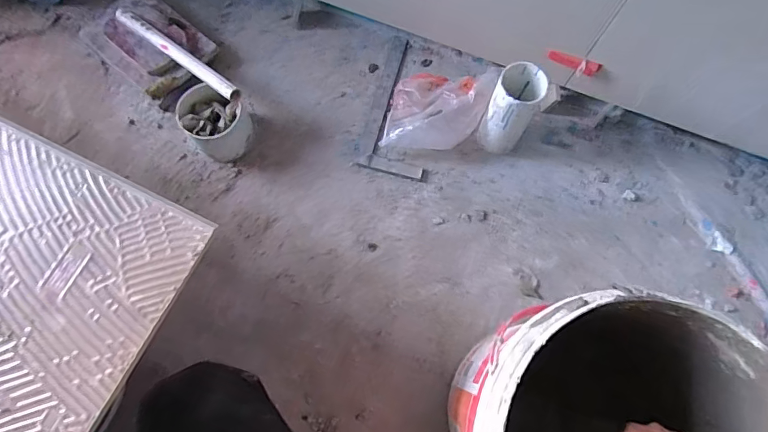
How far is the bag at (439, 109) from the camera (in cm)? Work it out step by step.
Endpoints: (379, 144), (500, 71)
Physical size ~ 25.4 cm
Size in the image = sqrt((500 - 379)**2 + (144 - 71)**2) = 141 px
Focal length ~ 440 px
Distance = focal length * physical size / size in the image = 440 * 25.4 / 141 = 79.3 cm
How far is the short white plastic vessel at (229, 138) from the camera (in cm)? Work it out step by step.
Endpoints: (176, 107), (252, 139)
Physical size ~ 14.9 cm
Size in the image = sqrt((252 - 176)**2 + (139 - 107)**2) = 82 px
Distance = focal length * physical size / size in the image = 440 * 14.9 / 82 = 80.0 cm
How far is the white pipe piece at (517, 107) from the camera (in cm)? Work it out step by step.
Endpoints: (532, 63), (490, 152)
Physical size ~ 17.1 cm
Size in the image = sqrt((532 - 490)**2 + (152 - 63)**2) = 98 px
Distance = focal length * physical size / size in the image = 440 * 17.1 / 98 = 76.8 cm
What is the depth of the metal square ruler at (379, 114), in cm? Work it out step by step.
Endpoints: (407, 40), (375, 170)
Physical size ~ 26.2 cm
Size in the image = sqrt((407 - 375)**2 + (170 - 40)**2) = 134 px
Distance = focal length * physical size / size in the image = 440 * 26.2 / 134 = 86.0 cm
